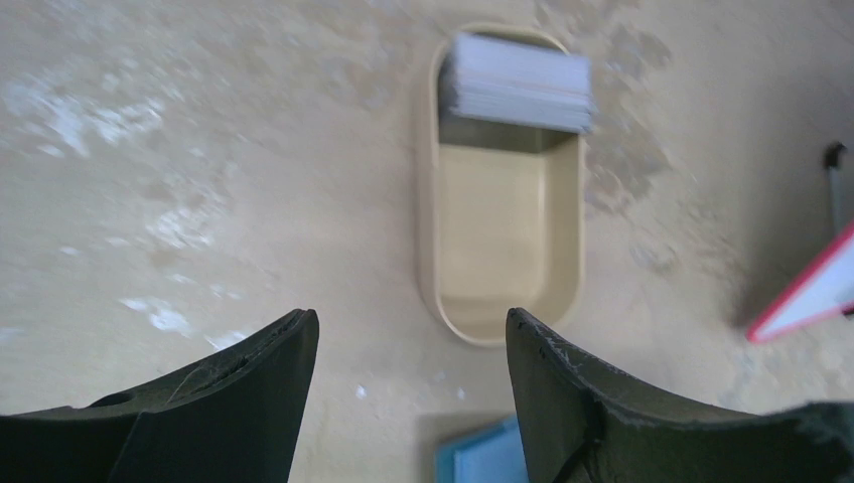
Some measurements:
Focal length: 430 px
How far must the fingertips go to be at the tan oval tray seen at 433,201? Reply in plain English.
Distance from the claw tips to the tan oval tray seen at 433,201 is estimated at 0.125 metres.

